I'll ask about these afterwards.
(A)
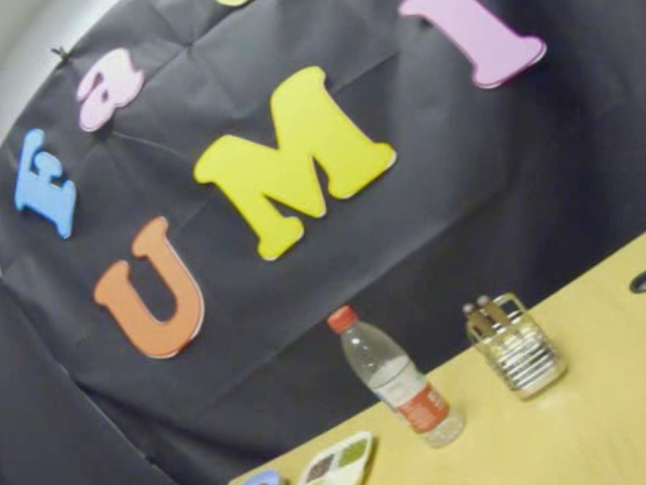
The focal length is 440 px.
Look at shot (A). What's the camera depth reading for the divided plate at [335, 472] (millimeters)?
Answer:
Looks like 590 mm.
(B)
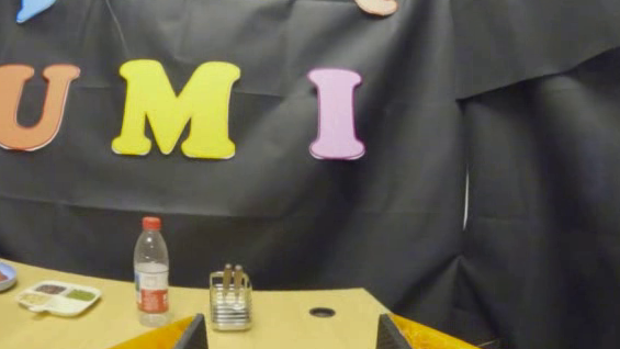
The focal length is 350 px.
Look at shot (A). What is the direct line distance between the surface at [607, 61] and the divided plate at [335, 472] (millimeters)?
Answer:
Around 1005 mm.
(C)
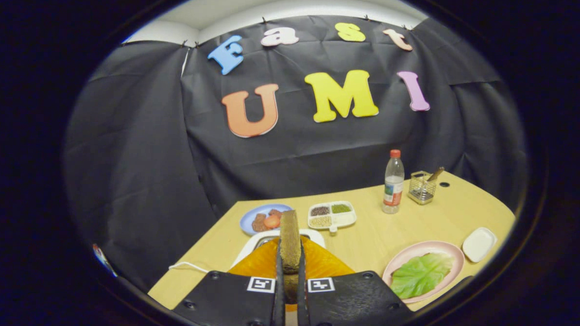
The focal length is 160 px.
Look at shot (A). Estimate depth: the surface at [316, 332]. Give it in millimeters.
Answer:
I'd say 922 mm.
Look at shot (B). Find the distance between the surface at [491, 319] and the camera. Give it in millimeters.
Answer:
About 879 mm from the camera.
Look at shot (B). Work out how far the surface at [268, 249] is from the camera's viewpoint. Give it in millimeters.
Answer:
1003 mm or so.
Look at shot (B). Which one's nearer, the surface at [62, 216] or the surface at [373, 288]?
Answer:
I'd say the surface at [62, 216].
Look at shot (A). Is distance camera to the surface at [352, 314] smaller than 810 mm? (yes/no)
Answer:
Yes
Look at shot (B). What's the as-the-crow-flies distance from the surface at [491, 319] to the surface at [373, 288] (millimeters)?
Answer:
The distance is about 401 mm.
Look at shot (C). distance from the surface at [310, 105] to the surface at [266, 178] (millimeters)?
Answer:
~497 mm
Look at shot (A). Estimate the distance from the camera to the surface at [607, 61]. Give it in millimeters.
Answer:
678 mm or so.
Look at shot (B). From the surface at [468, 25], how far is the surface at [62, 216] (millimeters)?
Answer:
They're about 1467 mm apart.
